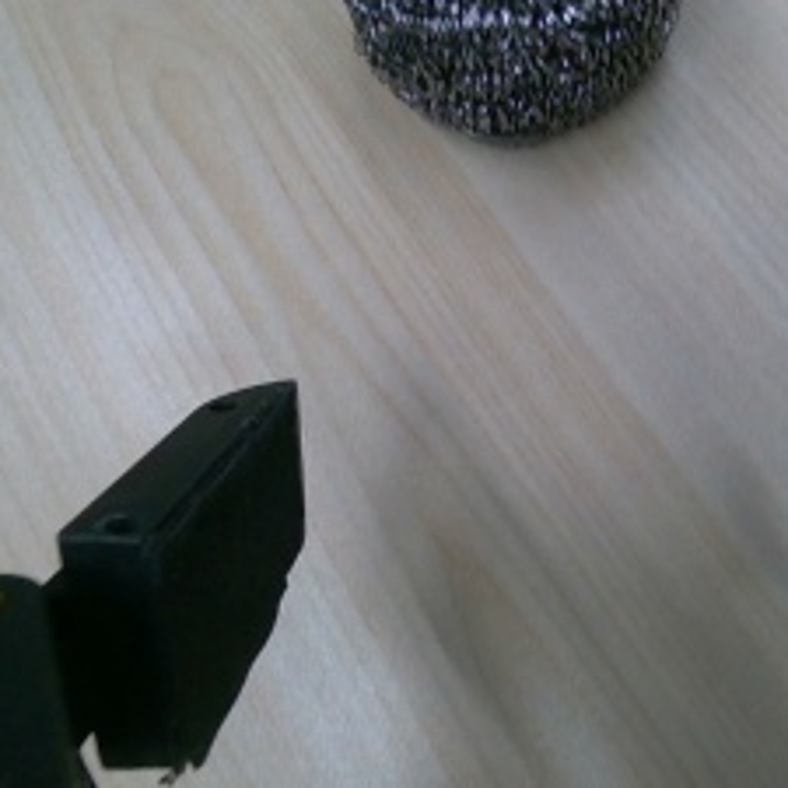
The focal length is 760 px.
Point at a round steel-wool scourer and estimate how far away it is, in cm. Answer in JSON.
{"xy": [509, 33], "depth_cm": 10.8}
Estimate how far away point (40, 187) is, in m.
0.14
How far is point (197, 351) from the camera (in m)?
0.14
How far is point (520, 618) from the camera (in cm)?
12.5
